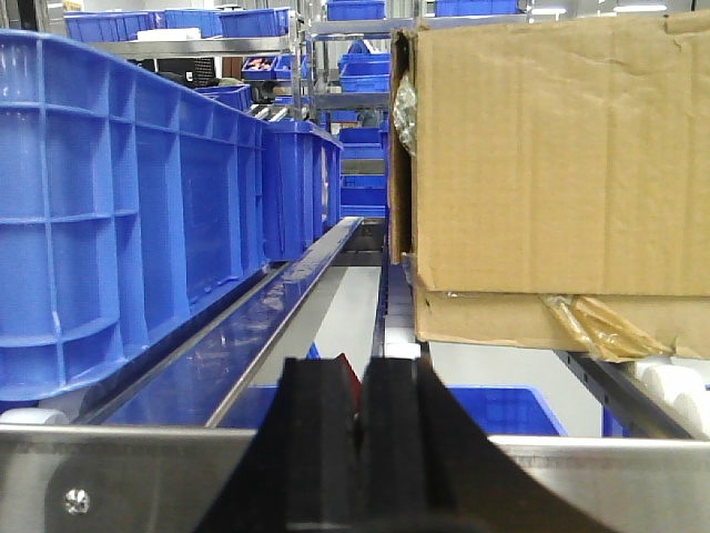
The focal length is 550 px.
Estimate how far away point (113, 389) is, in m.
0.296
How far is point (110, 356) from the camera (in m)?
0.289
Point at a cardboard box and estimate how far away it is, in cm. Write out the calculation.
Pixel: (544, 156)
Opposite edges: (549, 22), (549, 348)
Apparent size = 348 - 22 = 326 px
Real size ≈ 19.1 cm
Distance = focal length · real size / apparent size = 550 · 19.1 / 326 = 32.2 cm
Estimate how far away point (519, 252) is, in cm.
32.6
